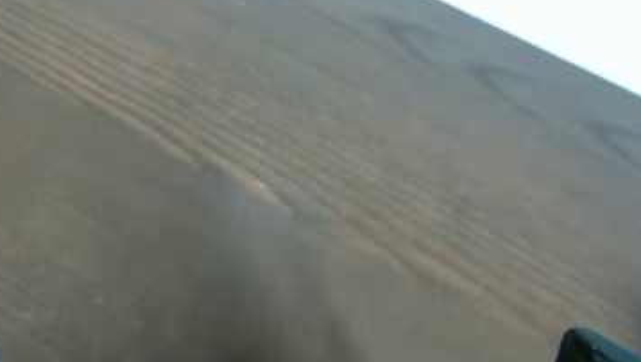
Query: Estimate the distance from the camera to the surface at (342, 269). [mm] Use a full sentence.
Result: The distance between the lens and the surface at (342, 269) is 318mm.
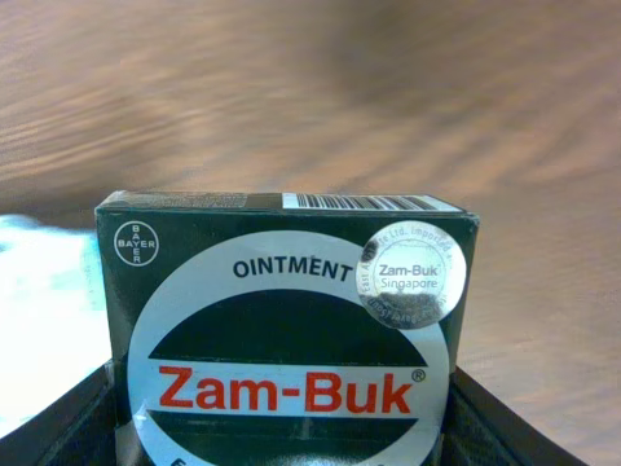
Query: Estimate the distance from the camera to the surface at (501, 104). [mm] Use a full sentence.
Result: The distance between the lens and the surface at (501, 104) is 240mm.
